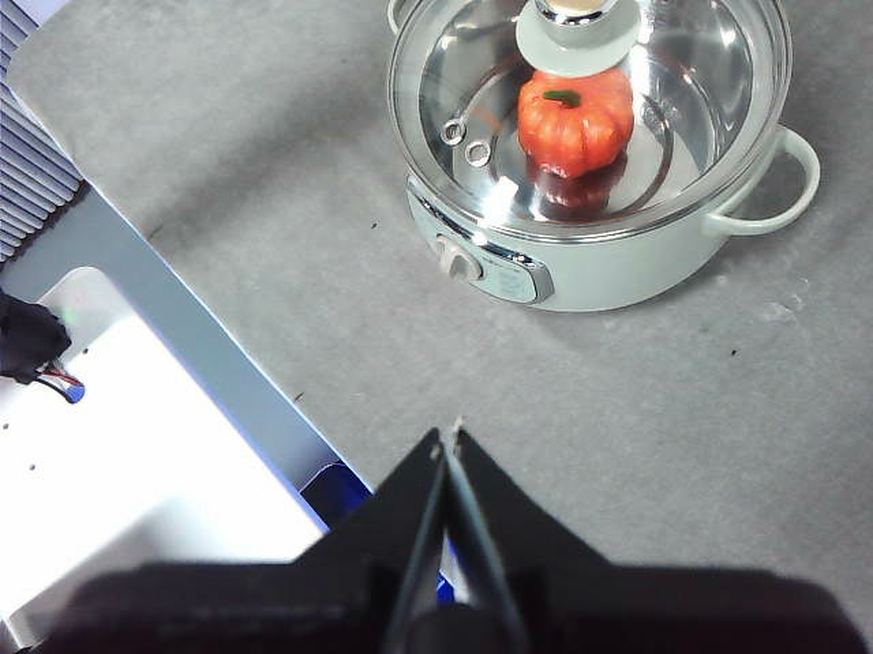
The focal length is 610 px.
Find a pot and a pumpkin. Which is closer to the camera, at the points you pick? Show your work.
Pot: pixel (614, 260), depth ≈ 36.3 cm
Pumpkin: pixel (576, 121), depth ≈ 40.0 cm
Comparison: 36.3 < 40.0
Closer: pot
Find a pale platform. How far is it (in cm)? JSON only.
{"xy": [124, 451], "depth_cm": 50.4}
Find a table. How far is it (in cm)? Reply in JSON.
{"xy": [682, 436], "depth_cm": 42.7}
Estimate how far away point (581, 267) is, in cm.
36.8
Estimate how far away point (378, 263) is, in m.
0.516
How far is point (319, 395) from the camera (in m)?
0.488
